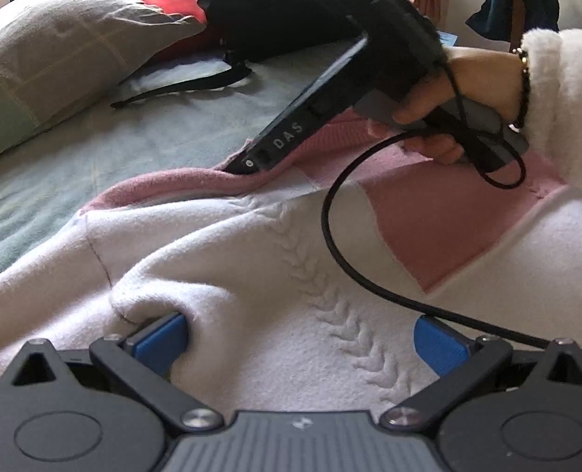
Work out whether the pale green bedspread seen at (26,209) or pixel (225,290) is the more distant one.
the pale green bedspread seen at (26,209)
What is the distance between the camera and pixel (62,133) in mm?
375 millimeters
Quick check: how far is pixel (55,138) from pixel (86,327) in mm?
351 millimeters
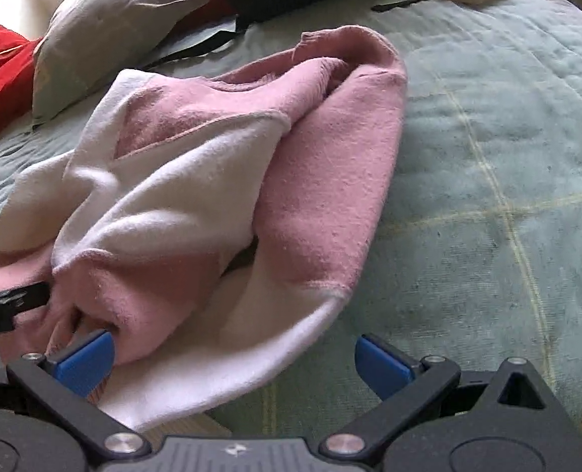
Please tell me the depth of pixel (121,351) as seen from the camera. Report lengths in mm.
175 millimeters
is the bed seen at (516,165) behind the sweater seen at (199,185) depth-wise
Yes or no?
yes
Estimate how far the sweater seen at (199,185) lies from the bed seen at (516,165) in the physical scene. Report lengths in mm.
226 millimeters
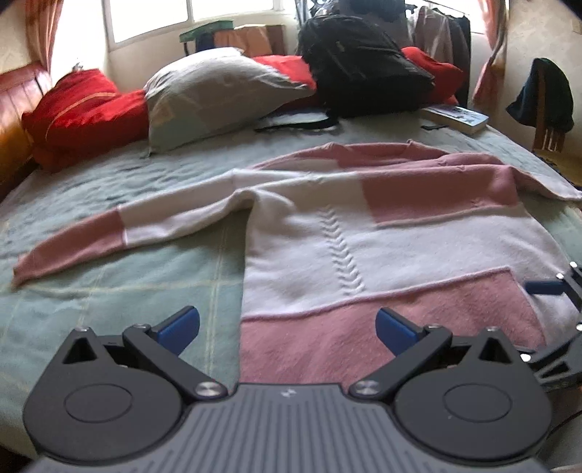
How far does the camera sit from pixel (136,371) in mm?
61 millimeters
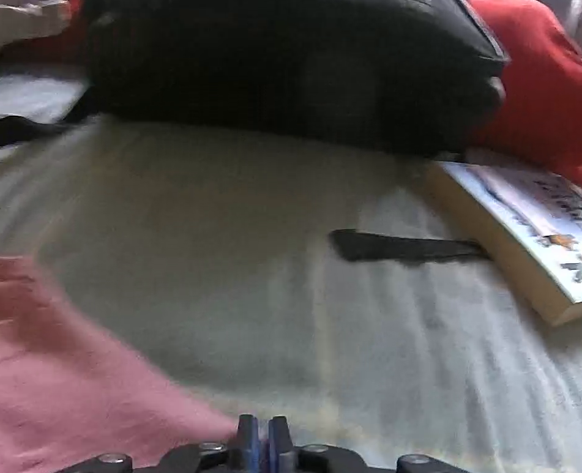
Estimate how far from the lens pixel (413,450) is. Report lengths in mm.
179 millimeters
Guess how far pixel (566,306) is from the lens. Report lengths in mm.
284 millimeters
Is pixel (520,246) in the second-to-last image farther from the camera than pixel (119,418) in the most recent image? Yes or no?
yes
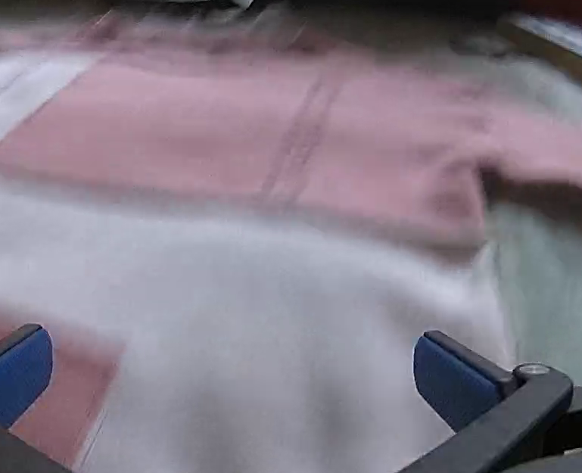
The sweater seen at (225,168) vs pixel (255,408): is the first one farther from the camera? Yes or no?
yes
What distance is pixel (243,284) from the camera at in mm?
228 millimeters
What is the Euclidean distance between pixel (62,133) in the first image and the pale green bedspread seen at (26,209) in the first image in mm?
165 millimeters
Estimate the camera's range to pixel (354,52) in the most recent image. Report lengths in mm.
477 millimeters
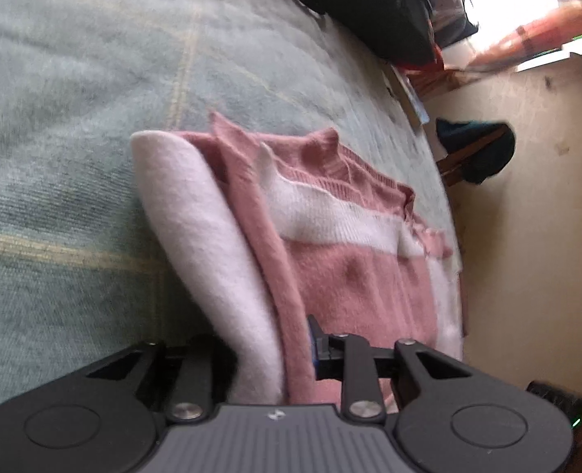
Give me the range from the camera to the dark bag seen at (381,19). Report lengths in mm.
433 millimeters
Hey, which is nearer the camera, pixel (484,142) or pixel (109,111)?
pixel (109,111)
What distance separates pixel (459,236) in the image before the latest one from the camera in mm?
259 millimeters
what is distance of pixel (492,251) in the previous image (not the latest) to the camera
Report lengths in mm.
255 millimeters
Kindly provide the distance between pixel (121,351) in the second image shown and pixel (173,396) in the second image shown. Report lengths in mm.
44 millimeters
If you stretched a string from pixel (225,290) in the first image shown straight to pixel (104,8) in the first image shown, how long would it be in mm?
527 millimeters
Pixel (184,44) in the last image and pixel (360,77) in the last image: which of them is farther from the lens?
pixel (360,77) in the last image
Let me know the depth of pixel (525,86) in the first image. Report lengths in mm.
186 millimeters
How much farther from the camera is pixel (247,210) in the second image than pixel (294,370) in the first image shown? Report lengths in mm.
50 millimeters
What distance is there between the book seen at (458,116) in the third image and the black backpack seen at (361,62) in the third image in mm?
374 millimeters
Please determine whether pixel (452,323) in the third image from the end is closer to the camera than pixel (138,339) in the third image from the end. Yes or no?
no
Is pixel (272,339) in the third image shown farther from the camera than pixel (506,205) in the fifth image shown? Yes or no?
no
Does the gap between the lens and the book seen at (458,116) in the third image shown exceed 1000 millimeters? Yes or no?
no
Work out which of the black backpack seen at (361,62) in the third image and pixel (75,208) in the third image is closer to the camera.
pixel (75,208) in the third image
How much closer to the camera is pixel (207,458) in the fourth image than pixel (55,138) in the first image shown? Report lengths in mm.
278 millimeters
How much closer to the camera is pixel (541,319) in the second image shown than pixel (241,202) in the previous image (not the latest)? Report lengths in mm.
101 millimeters
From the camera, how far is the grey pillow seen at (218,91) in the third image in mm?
603 millimeters
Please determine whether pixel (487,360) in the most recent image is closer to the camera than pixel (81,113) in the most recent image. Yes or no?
no
